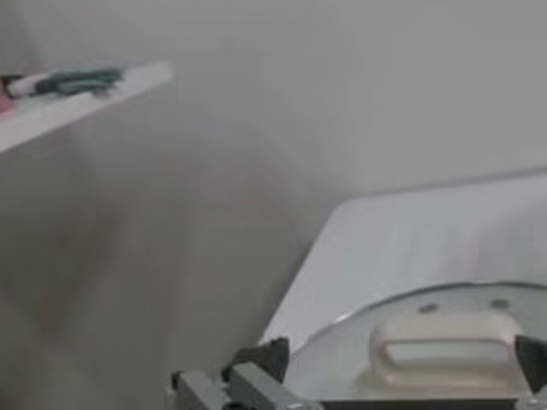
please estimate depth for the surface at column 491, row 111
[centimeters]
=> 59.2 centimeters
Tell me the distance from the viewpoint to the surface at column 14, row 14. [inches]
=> 29.6 inches
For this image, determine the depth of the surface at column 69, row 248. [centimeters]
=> 87.7 centimeters
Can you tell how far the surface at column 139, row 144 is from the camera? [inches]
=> 30.2 inches
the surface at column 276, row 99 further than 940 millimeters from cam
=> No
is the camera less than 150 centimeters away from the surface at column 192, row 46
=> Yes
